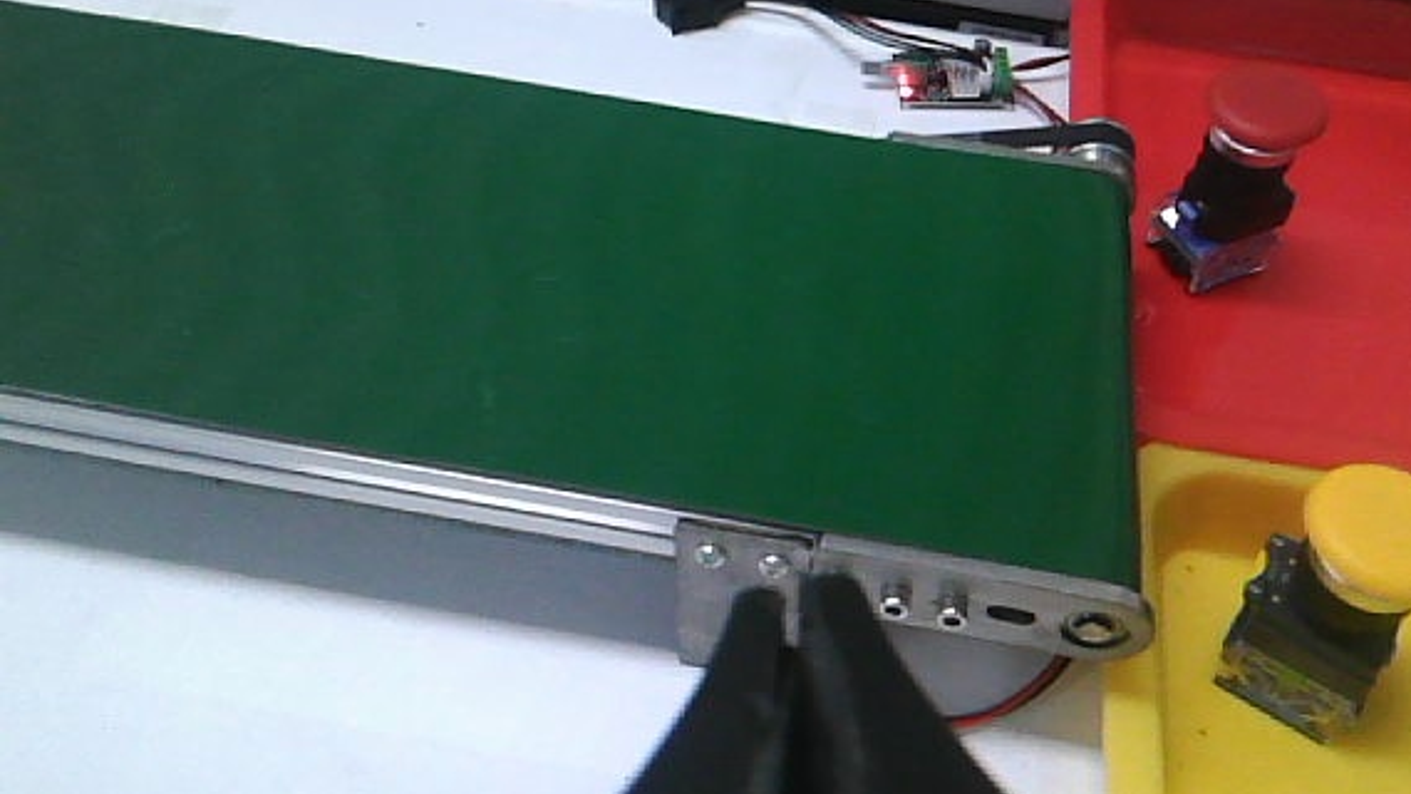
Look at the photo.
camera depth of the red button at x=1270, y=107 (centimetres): 38.9
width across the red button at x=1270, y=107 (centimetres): 3.6
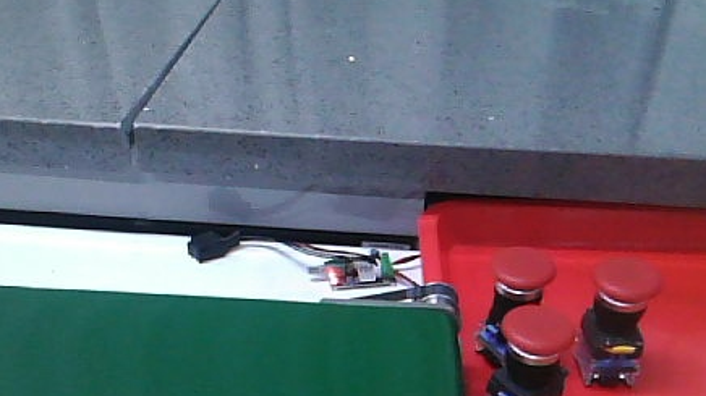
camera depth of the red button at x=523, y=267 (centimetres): 46.4
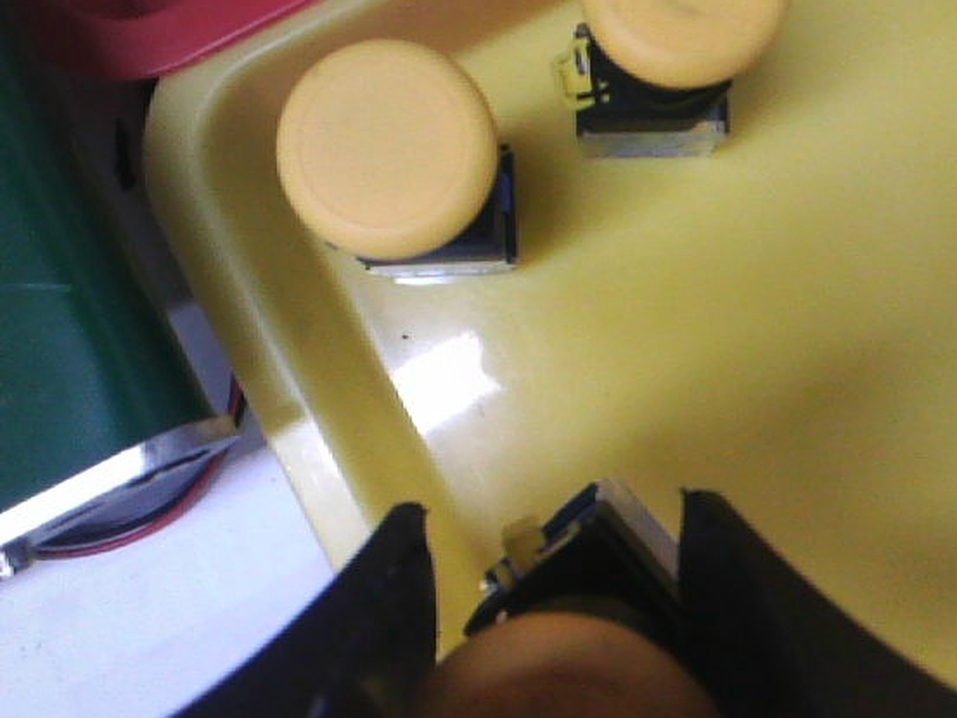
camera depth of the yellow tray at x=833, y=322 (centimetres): 22.1
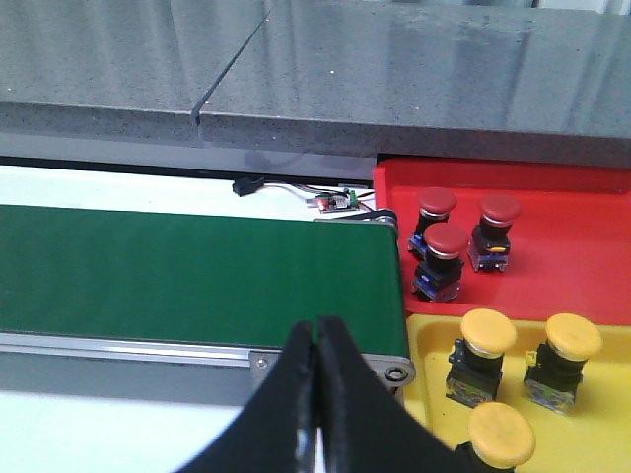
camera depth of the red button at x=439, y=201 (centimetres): 46.2
